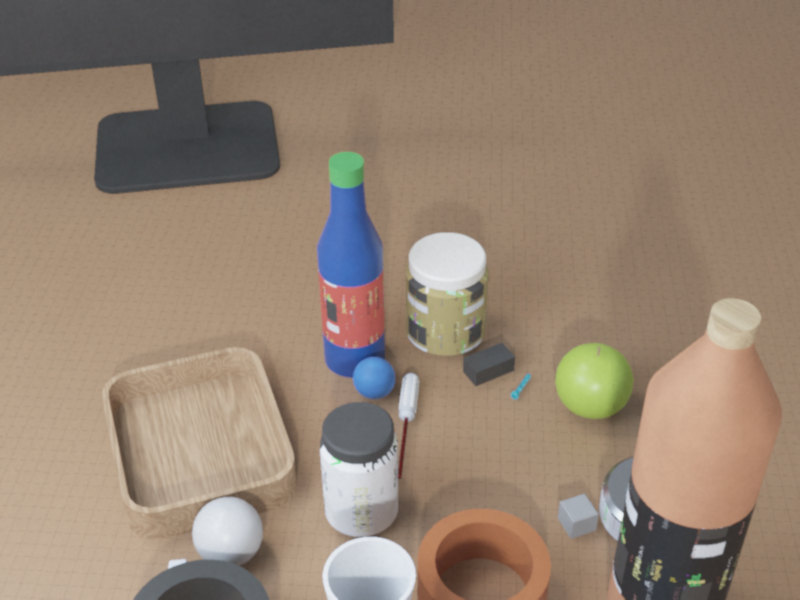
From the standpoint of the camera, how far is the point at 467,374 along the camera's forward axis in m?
1.103

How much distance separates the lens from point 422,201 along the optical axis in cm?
132.3

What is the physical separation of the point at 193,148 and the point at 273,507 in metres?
0.566

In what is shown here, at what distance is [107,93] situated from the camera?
1.510m

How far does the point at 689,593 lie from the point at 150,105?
971 millimetres

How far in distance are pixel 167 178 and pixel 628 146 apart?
1.843 ft

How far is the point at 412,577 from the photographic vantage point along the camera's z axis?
0.823m

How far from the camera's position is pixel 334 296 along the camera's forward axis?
1042 mm

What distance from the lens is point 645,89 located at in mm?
1510

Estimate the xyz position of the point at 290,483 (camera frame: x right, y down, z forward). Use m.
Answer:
(-0.094, 0.158, 0.982)

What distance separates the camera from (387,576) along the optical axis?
2.837ft

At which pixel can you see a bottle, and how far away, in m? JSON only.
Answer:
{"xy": [698, 465], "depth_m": 0.736}

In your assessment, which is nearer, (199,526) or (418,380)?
(199,526)

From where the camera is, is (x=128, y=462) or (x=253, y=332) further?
(x=253, y=332)

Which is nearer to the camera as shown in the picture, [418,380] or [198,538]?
[198,538]

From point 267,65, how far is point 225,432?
2.232 feet

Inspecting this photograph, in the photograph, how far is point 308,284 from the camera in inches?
47.71

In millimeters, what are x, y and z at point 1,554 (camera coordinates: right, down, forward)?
(-332, 212, 950)
